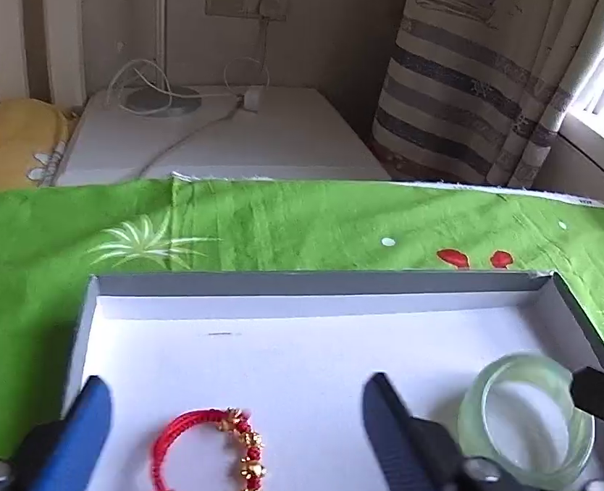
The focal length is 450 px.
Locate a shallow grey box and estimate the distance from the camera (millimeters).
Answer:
(312,283), 239 millimeters

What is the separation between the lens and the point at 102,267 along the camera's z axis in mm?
249

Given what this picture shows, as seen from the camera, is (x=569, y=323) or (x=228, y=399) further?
(x=569, y=323)

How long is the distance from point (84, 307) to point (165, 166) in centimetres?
49.0

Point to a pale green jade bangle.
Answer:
[526,424]

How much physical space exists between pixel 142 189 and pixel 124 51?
69.2cm

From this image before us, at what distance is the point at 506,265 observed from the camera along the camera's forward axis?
0.331m

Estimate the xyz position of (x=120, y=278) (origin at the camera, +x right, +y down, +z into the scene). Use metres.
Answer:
(-0.090, 0.016, 0.209)

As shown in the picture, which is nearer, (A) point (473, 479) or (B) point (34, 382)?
(A) point (473, 479)

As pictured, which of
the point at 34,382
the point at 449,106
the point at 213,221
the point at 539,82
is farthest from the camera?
the point at 449,106

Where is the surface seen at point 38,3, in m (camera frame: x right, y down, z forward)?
(-0.513, -0.510, 0.697)

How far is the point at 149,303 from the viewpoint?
21.9 cm

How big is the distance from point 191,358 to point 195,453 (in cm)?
5.3

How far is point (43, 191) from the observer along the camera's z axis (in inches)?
11.92

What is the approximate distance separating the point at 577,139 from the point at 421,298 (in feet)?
1.577

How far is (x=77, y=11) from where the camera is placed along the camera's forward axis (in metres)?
0.722

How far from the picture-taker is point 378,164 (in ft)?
2.523

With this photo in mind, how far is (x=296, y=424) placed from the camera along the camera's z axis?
0.637ft

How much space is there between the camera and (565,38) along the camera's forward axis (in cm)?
47.9

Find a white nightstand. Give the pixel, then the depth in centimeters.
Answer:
(224,135), 74.8 centimeters
